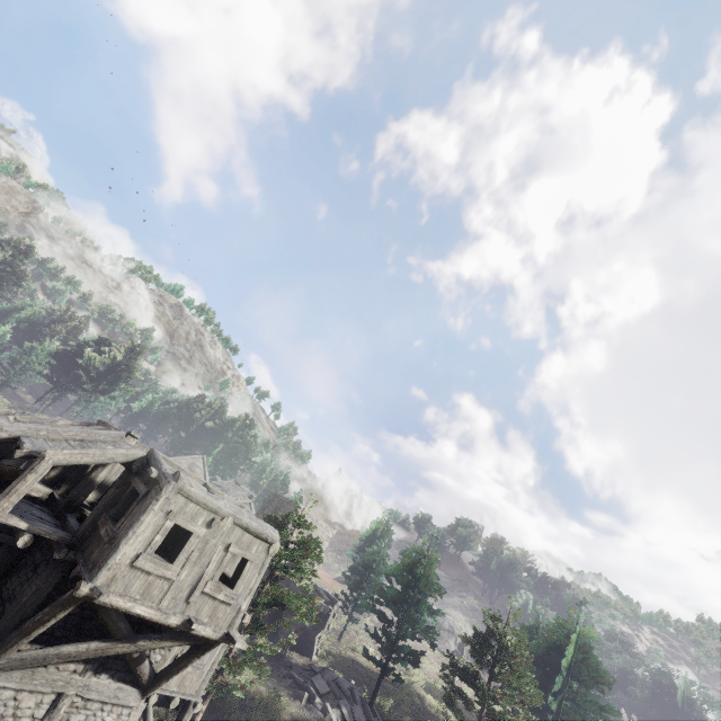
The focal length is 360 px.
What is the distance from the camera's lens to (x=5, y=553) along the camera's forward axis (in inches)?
430

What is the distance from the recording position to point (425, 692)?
31.9 metres

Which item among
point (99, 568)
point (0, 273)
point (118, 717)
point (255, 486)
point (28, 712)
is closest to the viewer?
point (99, 568)

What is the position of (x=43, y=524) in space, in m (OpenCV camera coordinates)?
(-9.02, 4.66, 10.26)

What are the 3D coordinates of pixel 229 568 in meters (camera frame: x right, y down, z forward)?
(-4.73, 7.50, 13.00)

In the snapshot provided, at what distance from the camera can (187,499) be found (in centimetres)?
1038

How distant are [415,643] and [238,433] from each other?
39475 millimetres

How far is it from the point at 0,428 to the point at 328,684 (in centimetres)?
2360

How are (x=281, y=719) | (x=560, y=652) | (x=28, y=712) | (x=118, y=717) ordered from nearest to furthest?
(x=28, y=712), (x=118, y=717), (x=281, y=719), (x=560, y=652)

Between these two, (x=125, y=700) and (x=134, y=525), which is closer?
(x=134, y=525)

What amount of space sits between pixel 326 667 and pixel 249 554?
65.9 feet

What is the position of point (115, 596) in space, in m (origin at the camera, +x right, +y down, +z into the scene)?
(-6.11, 5.88, 8.98)

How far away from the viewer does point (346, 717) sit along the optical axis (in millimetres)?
20859

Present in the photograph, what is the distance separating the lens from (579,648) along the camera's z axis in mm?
24422

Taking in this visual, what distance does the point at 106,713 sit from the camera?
10680mm

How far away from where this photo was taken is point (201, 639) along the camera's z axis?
35.7 ft

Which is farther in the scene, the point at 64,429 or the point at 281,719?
the point at 281,719

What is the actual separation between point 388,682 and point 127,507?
30530 mm

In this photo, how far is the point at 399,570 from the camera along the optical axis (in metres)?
26.5

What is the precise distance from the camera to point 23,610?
9.30 meters

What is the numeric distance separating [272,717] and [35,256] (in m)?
61.2

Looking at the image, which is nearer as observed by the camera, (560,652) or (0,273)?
(560,652)

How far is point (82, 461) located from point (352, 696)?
23478 millimetres
